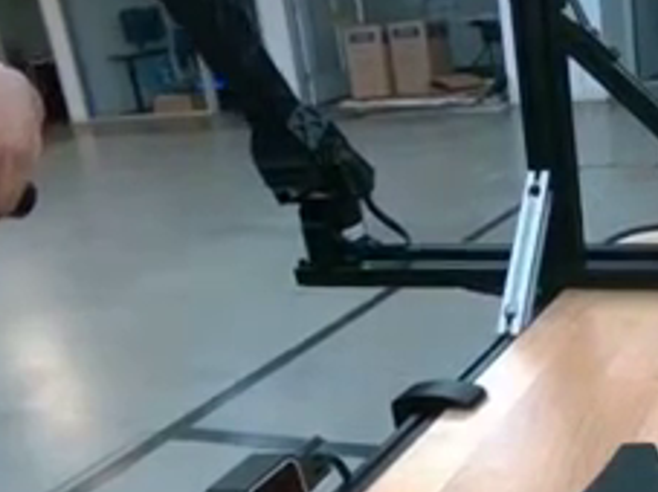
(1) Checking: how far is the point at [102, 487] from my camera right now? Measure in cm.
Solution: 254.3 cm
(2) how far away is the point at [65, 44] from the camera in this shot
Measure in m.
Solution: 5.356 m
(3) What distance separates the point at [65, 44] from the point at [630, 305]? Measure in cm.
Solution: 496.7 cm
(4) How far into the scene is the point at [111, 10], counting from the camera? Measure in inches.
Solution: 208.9 in
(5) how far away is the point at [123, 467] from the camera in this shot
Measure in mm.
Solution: 2626 mm
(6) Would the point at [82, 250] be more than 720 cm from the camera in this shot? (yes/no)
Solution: no
